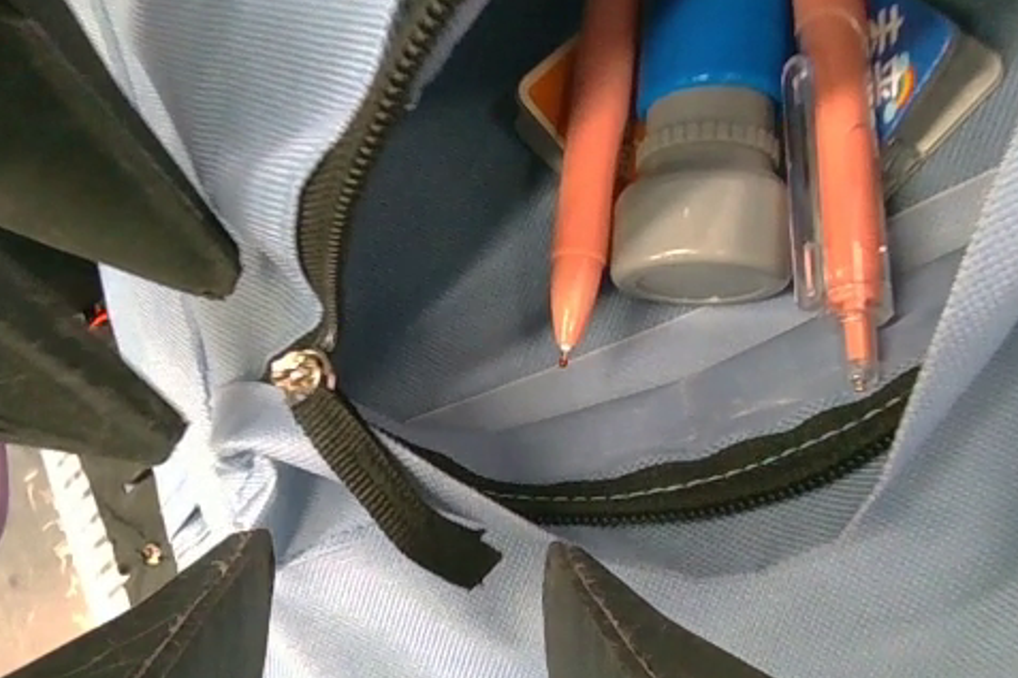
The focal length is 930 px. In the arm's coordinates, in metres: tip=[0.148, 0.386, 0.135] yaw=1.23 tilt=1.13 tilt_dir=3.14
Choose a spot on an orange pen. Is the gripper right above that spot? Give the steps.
Orange pen: at (611, 7)
Spot straight below the gripper: (433, 563)
Error right in the picture ≈ 0.025 m
Error up in the picture ≈ 0.106 m
Picture right, in the arm's axes = (cos(yaw), sin(yaw)) = (cos(1.23), sin(1.23)) = (0.334, 0.942)
Picture up, in the arm's axes = (-sin(yaw), cos(yaw)) = (-0.942, 0.334)
Move = error right · picture right + error up · picture up = 0.025 · (0.334, 0.942) + 0.106 · (-0.942, 0.334) = (-0.092, 0.059) m
Goal = tip + move = (0.148, 0.386) + (-0.092, 0.059) = (0.056, 0.445) m
Distance to move = √((-0.092)² + 0.059²) = 0.109 m
Lined up (within 0.02 m)? 0.109 ≥ 0.02, so no
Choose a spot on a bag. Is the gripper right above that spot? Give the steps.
Bag: at (969, 544)
Spot straight below the gripper: (433, 563)
Error right in the picture ≈ 0.075 m
Error up in the picture ≈ 0.003 m
Picture right, in the arm's axes = (cos(yaw), sin(yaw)) = (cos(1.23), sin(1.23)) = (0.334, 0.942)
Picture up, in the arm's axes = (-sin(yaw), cos(yaw)) = (-0.942, 0.334)
Move = error right · picture right + error up · picture up = 0.075 · (0.334, 0.942) + 0.003 · (-0.942, 0.334) = (0.022, 0.072) m
Goal = tip + move = (0.148, 0.386) + (0.022, 0.072) = (0.170, 0.458) m
Distance to move = √(0.022² + 0.072²) = 0.075 m
Lined up (within 0.02 m)? 0.075 ≥ 0.02, so no
